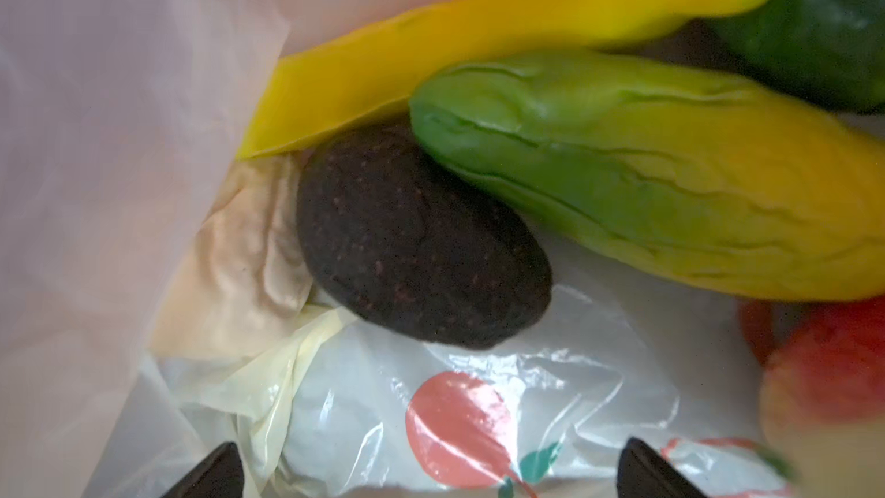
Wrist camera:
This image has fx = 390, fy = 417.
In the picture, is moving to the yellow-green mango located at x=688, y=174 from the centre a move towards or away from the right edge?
Towards
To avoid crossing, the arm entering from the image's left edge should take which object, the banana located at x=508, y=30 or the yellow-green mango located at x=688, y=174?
The banana
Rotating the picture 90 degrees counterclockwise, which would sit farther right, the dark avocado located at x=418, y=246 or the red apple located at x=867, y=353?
The red apple
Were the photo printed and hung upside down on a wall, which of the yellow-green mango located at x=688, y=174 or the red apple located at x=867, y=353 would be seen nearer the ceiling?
The red apple
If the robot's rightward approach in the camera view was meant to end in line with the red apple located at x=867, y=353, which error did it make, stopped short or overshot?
Stopped short
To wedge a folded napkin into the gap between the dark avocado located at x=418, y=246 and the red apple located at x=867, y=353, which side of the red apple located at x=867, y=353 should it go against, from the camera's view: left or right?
Left
